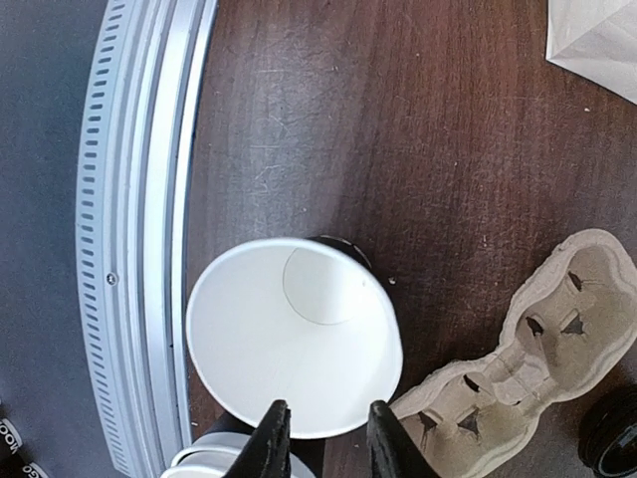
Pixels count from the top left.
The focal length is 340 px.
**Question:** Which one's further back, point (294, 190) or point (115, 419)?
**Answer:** point (115, 419)

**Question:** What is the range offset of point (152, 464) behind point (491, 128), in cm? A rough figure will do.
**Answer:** 9

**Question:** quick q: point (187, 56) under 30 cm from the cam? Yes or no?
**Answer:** yes

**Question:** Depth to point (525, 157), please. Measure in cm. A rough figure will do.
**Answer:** 20

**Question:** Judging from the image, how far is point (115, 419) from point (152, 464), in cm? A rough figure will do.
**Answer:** 7

